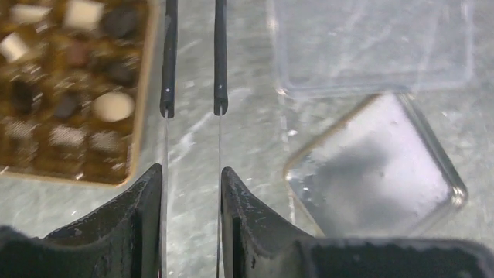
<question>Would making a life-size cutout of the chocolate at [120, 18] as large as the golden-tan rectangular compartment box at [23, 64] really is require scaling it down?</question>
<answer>No.</answer>
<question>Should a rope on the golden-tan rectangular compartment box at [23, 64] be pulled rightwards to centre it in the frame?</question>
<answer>Yes.</answer>
